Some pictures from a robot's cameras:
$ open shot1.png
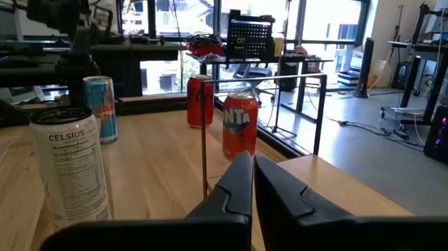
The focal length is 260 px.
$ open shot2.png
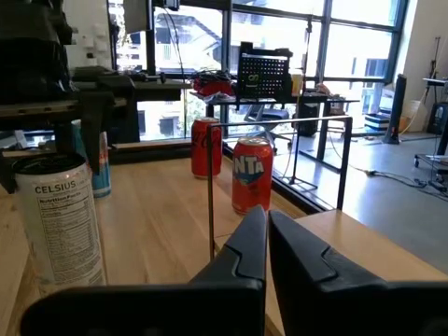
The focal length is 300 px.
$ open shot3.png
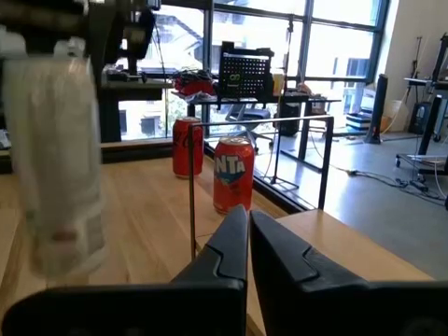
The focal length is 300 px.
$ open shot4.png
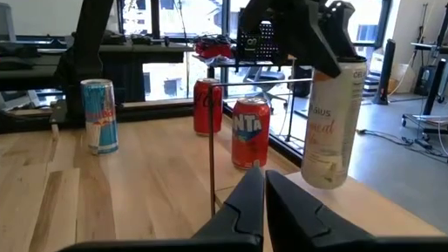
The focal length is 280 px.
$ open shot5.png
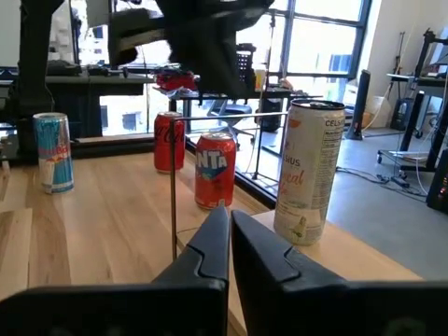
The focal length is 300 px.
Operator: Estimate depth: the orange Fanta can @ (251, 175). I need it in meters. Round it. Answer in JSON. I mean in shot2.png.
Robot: {"value_m": 0.5}
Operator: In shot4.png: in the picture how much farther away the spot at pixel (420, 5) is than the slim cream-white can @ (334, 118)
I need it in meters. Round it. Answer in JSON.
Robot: {"value_m": 4.2}
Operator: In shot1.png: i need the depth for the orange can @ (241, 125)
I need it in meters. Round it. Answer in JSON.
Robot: {"value_m": 0.5}
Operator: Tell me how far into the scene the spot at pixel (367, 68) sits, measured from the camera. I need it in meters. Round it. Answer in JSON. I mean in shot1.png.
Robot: {"value_m": 4.4}
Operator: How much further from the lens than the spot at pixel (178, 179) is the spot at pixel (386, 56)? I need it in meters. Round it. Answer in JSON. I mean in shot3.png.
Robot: {"value_m": 4.0}
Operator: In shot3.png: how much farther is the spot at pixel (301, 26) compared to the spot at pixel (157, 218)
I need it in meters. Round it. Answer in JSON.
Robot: {"value_m": 3.8}
